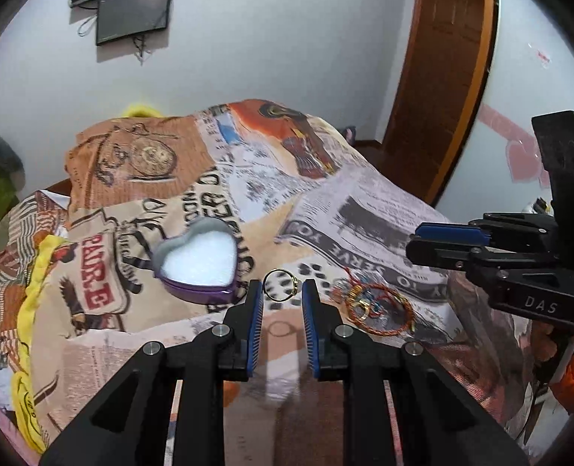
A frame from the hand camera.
Pixel (313, 404) lies at roughly 12 centimetres from the camera.
As far as I can tell, pixel (436, 98) is 132 centimetres from the camera.
Measured from the camera, pixel (417, 308) is 18 centimetres away.
Of pixel (452, 215) and pixel (394, 139), the camera is closer to pixel (452, 215).
Pixel (376, 158) sits 197 centimetres from the camera.
Pixel (409, 137) sits 171 centimetres from the camera.
